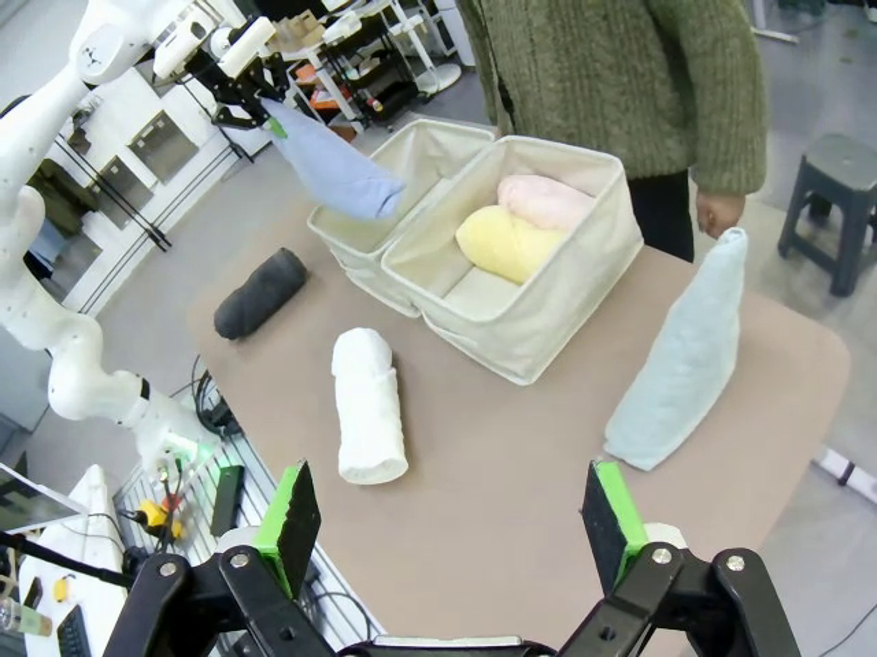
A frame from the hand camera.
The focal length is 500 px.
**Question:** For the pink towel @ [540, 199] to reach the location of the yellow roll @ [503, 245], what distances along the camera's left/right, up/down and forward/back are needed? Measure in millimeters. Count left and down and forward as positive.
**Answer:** (55, 69, -3)

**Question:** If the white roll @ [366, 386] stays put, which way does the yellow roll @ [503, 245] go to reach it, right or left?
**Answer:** left

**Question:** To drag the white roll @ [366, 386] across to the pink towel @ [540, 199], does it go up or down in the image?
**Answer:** up

